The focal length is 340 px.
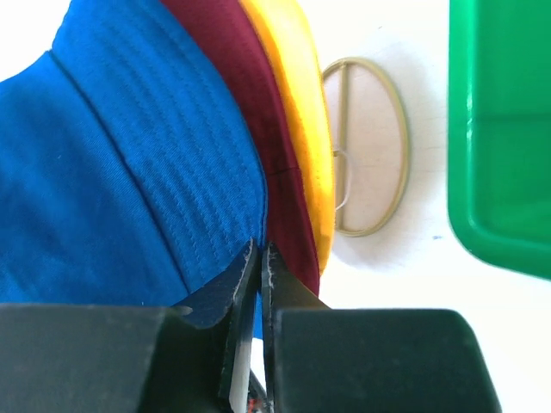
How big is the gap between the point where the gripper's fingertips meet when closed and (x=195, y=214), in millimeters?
34

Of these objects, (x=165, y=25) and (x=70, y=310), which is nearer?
(x=70, y=310)

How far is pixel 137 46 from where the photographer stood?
0.15 meters

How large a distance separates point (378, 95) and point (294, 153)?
0.13 meters

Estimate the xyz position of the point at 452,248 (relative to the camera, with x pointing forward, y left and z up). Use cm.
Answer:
(20.0, -10.5, -2.2)

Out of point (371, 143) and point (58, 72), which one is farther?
point (371, 143)

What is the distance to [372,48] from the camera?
236 mm

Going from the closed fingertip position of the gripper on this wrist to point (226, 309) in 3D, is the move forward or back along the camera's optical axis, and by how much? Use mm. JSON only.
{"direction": "back", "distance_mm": 72}

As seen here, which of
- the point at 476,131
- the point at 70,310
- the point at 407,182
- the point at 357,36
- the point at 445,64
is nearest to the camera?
the point at 70,310

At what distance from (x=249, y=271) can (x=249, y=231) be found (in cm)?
4.4

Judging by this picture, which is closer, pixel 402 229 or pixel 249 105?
pixel 249 105

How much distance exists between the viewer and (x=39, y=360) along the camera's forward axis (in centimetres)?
3.1

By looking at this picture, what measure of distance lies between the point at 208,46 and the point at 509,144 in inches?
4.94

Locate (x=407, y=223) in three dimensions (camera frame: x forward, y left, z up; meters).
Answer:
(0.230, -0.090, -0.008)

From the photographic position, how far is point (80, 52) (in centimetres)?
16.1

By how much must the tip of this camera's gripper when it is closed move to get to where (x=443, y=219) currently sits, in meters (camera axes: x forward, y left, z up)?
(0.053, -0.108, 0.012)

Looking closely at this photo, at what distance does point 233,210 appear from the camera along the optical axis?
0.15 meters

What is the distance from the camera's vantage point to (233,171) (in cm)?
14.7

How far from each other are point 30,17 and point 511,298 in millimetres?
896

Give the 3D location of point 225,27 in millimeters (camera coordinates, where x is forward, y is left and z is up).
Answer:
(141, 21, 77)

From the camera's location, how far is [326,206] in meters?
0.14

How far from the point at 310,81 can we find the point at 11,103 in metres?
0.15

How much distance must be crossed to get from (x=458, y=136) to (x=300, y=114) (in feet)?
0.19

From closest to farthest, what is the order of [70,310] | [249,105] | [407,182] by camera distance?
[70,310]
[249,105]
[407,182]

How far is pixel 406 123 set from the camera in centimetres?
21.8

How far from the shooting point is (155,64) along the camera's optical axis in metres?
0.15

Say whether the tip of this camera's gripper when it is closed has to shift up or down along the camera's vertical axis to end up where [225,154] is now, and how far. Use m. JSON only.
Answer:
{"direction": "up", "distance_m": 0.041}
